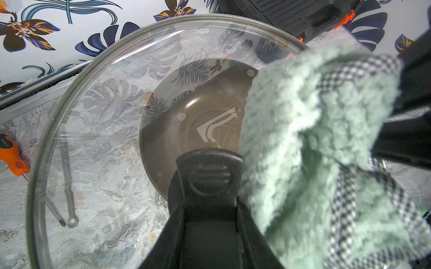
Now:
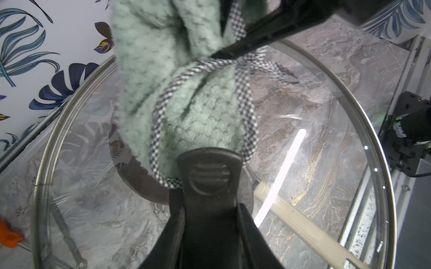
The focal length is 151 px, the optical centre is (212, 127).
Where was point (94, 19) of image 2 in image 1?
out of view
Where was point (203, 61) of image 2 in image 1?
moved
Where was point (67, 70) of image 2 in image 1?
[122, 26]
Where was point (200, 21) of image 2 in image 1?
moved
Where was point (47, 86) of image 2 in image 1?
[98, 34]
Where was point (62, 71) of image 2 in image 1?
[117, 26]
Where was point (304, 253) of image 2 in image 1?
out of view
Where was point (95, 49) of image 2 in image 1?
[154, 16]
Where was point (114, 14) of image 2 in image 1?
moved
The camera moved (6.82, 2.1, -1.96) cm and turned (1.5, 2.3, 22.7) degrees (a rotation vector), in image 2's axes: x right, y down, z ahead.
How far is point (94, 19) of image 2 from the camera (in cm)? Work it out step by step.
Same point in image 1: out of view, so can't triangulate
Depth by eye ≈ 40.6 cm
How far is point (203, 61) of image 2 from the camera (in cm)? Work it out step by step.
Same point in image 1: it moved, so can't triangulate
Depth by eye ≈ 9.9 cm
